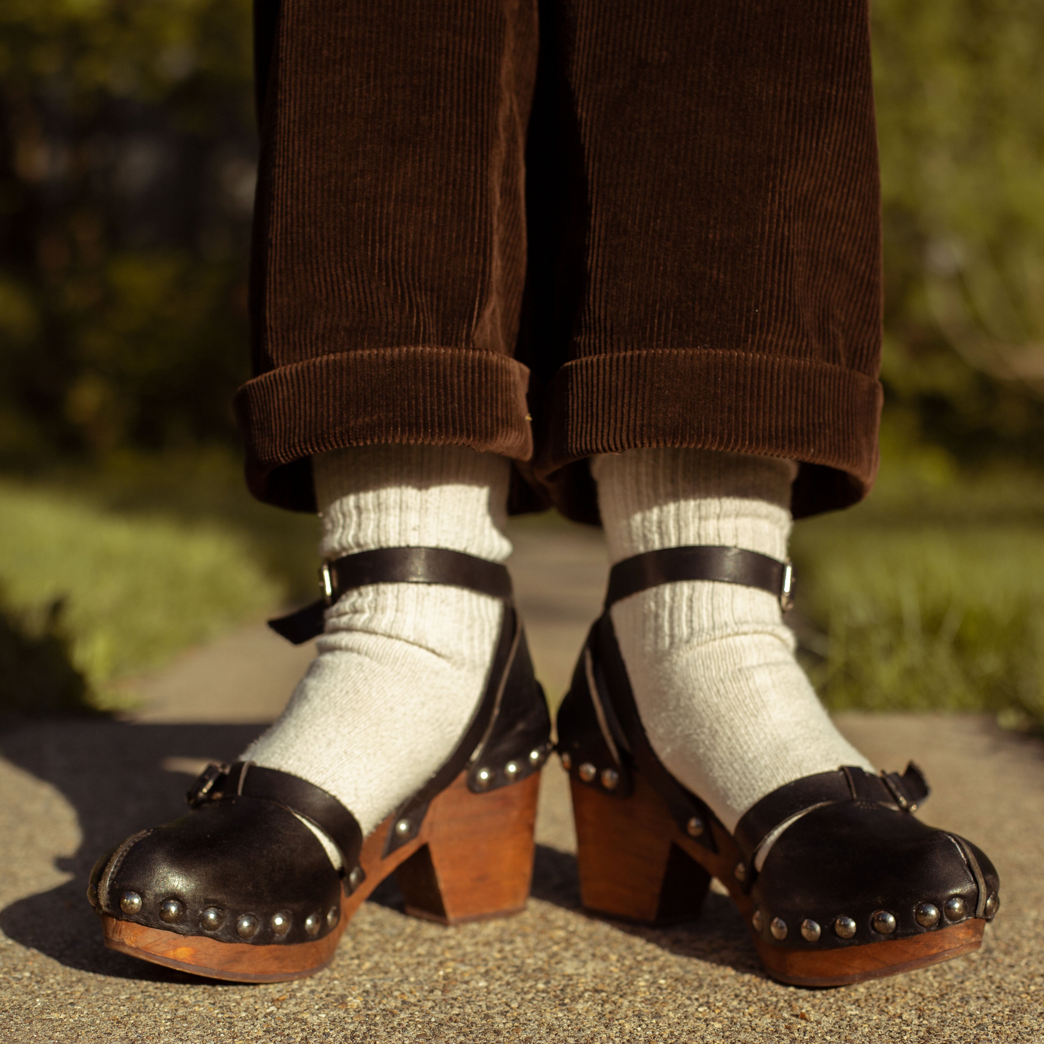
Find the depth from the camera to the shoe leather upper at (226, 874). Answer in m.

0.635

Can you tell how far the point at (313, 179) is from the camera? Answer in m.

0.702

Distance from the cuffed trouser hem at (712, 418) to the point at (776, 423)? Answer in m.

0.027

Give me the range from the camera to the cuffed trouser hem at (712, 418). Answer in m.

0.670

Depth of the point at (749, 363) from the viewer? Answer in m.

0.670

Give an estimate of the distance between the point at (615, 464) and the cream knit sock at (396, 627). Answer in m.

0.121

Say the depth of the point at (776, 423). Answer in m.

0.672

